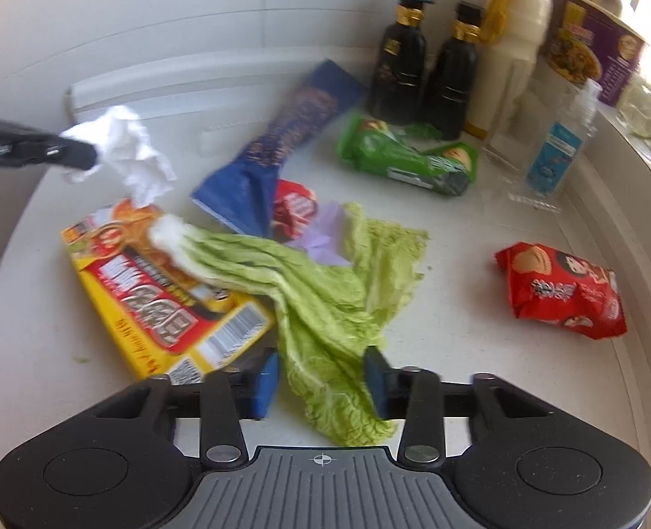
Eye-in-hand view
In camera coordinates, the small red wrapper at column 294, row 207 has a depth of 23.1 cm.
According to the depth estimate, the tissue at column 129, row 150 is 19.5 cm from the camera.
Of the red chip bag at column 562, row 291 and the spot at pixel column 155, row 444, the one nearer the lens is the spot at pixel column 155, row 444.
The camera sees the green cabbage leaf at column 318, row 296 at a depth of 18.2 cm.
